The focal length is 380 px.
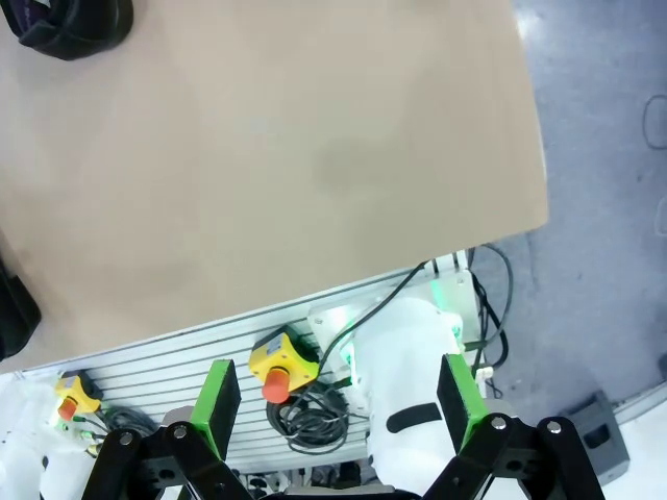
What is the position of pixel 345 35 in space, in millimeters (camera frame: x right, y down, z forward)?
(9, -167, 252)

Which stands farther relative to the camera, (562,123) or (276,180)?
(562,123)

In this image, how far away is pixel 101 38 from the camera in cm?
21.0

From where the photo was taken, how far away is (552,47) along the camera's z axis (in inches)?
37.89

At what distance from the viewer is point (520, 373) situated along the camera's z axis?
1.65 meters

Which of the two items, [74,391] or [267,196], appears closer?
[267,196]

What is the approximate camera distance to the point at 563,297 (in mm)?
1430

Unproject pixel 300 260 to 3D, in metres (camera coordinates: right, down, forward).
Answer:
(-0.030, 0.003, 0.349)

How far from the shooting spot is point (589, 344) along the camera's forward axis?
5.157 ft

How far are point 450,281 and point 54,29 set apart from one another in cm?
51.9

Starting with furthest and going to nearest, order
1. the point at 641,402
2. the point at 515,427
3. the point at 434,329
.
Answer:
1. the point at 641,402
2. the point at 434,329
3. the point at 515,427

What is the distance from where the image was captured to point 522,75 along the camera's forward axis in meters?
0.26

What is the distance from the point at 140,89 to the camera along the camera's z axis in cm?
26.7

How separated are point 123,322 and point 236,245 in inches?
7.30

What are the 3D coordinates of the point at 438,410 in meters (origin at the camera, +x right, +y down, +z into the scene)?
(0.108, 0.159, 0.359)

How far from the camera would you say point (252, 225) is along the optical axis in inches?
13.03

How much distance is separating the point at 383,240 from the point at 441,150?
9.5cm

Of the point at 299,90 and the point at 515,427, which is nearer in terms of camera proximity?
the point at 515,427

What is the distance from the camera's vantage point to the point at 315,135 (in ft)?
0.96

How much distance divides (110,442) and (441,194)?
0.980 feet

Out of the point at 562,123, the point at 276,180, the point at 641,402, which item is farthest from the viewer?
the point at 641,402

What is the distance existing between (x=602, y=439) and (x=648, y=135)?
1.62m

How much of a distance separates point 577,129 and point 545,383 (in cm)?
129.3
